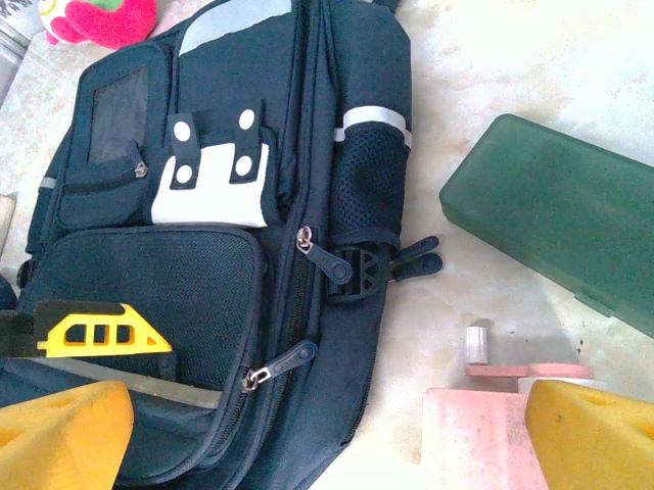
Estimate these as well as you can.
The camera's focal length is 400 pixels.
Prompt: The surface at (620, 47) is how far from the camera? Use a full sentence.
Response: The image puts the surface at (620, 47) at a depth of 24.7 cm.

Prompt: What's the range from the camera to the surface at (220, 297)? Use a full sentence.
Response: The surface at (220, 297) lies at roughly 24.3 cm from the camera.

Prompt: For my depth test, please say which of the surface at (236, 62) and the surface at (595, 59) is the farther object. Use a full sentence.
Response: In terms of distance to the camera, between the surface at (236, 62) and the surface at (595, 59) the larger belongs to the surface at (236, 62).

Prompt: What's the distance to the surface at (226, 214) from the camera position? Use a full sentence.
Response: From the viewpoint of this photo, the surface at (226, 214) is 27.0 cm away.

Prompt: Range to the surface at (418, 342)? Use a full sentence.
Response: The z-distance from the camera to the surface at (418, 342) is 23.8 cm.

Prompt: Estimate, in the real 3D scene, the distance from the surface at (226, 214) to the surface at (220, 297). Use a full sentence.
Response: distance from the surface at (226, 214) to the surface at (220, 297) is roughly 5.9 cm

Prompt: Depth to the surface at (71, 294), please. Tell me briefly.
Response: The depth of the surface at (71, 294) is 30.9 cm.

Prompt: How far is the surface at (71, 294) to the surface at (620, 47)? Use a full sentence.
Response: The direct distance between the surface at (71, 294) and the surface at (620, 47) works out to 41.8 cm.

